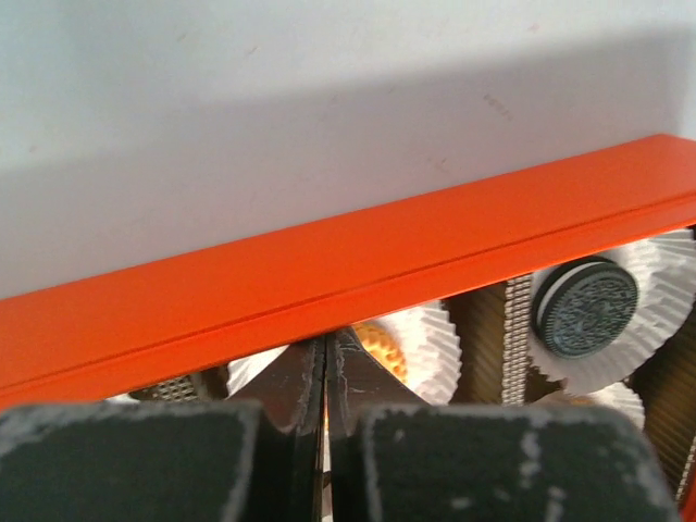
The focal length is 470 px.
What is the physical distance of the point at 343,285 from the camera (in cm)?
12.3

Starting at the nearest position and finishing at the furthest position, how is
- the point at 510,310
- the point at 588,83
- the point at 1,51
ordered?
the point at 1,51 → the point at 510,310 → the point at 588,83

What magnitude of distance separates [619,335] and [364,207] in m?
0.130

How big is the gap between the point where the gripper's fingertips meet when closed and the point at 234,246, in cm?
3.9

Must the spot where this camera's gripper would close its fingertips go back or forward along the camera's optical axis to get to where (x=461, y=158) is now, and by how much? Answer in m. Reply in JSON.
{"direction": "forward", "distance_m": 0.021}

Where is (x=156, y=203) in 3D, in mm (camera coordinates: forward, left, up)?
(146, 61, 18)

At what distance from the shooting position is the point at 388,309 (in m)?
0.117

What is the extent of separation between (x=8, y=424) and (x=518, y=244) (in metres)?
0.123

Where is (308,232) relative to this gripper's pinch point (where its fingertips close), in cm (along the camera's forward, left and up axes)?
(0.8, 0.7, 2.8)

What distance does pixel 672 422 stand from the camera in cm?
23.4

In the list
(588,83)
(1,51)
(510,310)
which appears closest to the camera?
(1,51)

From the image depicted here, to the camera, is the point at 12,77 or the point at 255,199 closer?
the point at 12,77

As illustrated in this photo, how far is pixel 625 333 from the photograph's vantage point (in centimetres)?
21.0

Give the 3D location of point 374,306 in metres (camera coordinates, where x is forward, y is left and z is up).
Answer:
(0.118, -0.007, -0.011)

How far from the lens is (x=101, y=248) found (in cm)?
14.7

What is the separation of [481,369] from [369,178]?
0.082 m

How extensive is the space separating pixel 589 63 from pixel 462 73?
5.0cm

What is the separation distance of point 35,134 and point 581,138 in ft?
0.609

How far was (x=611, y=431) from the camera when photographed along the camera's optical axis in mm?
33

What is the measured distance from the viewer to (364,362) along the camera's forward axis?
98 millimetres

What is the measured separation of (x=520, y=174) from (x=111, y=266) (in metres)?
0.148

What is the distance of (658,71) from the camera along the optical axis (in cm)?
17.8

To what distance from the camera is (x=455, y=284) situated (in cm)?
12.2

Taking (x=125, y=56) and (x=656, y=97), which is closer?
(x=125, y=56)

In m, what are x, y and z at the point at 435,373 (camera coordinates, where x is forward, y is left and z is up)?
(0.182, -0.034, -0.044)

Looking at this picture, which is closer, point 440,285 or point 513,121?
point 440,285

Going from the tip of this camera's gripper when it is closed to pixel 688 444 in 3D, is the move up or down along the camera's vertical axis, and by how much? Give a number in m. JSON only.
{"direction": "down", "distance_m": 0.070}
